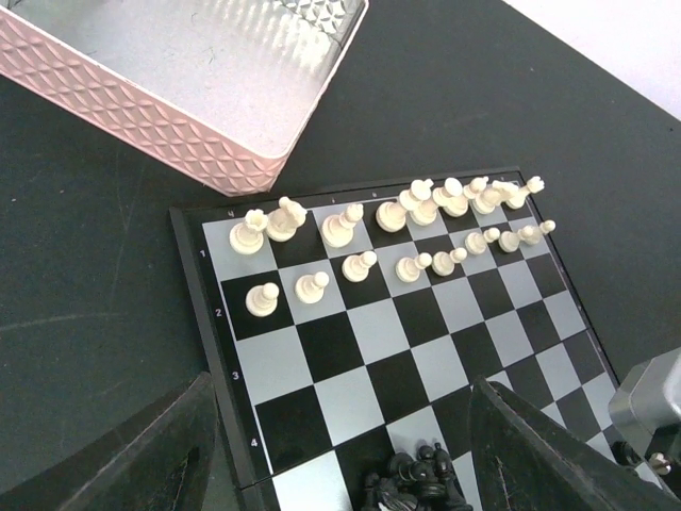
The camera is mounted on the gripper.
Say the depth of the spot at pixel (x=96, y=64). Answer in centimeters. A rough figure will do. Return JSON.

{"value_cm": 19}

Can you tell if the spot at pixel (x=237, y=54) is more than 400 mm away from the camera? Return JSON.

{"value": false}

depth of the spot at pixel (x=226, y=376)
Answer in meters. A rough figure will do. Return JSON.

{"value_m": 0.20}

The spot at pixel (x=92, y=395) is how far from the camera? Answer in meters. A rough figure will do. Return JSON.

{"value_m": 0.18}

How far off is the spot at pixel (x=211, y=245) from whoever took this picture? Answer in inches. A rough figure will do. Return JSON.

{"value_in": 8}

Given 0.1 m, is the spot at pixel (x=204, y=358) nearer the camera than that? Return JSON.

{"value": false}

